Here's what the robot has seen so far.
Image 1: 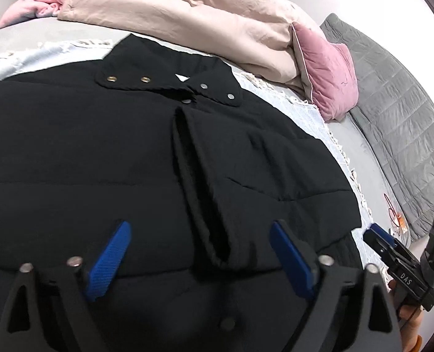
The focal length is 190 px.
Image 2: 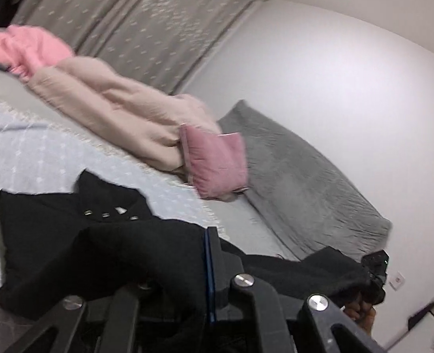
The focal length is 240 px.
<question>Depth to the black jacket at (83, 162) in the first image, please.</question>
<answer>12 centimeters</answer>
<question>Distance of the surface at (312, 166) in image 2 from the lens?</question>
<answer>159 centimeters</answer>
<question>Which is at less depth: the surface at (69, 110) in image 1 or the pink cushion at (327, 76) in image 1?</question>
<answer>the surface at (69, 110) in image 1</answer>
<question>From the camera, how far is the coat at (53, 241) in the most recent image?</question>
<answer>32 centimeters</answer>
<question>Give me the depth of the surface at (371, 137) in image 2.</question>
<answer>144 centimeters</answer>
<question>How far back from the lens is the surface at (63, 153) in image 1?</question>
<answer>12 centimeters</answer>
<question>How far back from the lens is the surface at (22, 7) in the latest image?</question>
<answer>118 centimeters</answer>
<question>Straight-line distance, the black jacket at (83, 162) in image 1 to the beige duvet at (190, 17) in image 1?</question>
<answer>46 centimeters</answer>
